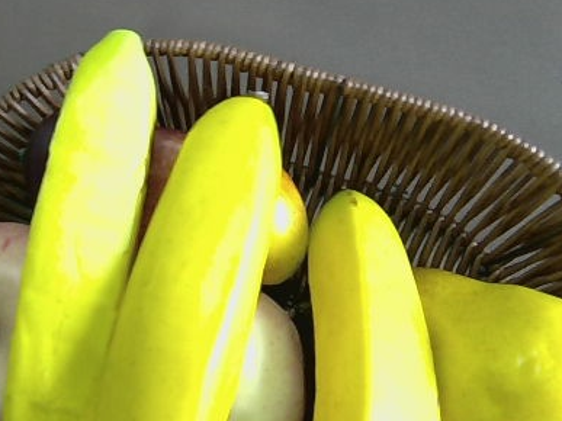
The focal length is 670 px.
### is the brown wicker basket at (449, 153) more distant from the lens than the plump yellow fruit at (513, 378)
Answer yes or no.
Yes

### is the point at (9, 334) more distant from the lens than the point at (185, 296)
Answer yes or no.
Yes

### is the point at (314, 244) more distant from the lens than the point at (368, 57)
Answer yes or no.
No

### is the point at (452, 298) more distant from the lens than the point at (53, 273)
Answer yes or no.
Yes

